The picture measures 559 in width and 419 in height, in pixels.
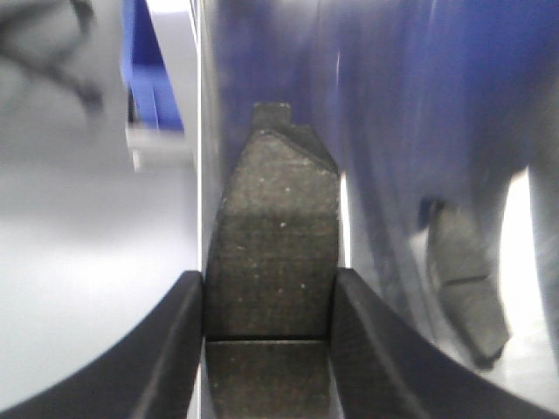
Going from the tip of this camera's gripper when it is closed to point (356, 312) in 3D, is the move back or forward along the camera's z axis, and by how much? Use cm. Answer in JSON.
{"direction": "back", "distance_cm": 2.6}

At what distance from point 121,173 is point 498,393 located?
120.6cm

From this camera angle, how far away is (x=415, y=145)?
34.2 centimetres

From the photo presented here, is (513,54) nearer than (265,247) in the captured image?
No

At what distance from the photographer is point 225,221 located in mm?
110

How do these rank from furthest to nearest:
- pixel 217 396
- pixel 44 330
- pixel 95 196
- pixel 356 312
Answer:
pixel 95 196 → pixel 44 330 → pixel 217 396 → pixel 356 312

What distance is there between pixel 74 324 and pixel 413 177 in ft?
3.107

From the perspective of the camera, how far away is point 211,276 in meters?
0.111

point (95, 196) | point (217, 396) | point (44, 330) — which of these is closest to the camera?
point (217, 396)

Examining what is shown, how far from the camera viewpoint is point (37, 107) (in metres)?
1.272

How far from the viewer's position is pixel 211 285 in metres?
0.112

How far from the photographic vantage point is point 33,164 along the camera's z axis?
1.195 m

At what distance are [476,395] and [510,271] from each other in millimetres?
271

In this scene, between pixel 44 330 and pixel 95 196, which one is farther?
pixel 95 196

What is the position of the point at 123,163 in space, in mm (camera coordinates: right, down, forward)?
(-405, -75, 1200)

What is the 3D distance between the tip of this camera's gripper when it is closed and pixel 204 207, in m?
0.203

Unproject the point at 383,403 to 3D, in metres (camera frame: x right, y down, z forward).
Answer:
(0.020, 0.037, 0.075)

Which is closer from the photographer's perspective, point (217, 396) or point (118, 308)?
point (217, 396)

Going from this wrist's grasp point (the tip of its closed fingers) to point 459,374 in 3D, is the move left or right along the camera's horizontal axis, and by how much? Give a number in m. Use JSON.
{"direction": "right", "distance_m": 0.031}

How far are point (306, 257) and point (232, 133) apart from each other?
24.2 centimetres

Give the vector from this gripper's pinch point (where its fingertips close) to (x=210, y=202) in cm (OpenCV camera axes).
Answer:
(-4.3, -2.1, 19.4)

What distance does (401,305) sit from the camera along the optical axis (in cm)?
29.0

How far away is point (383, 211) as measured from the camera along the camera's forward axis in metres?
0.317

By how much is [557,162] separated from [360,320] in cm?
32.4

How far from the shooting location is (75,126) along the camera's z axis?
4.094ft

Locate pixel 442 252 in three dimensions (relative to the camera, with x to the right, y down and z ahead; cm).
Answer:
(12.0, 4.3, 30.1)

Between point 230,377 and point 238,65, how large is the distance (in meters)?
0.300
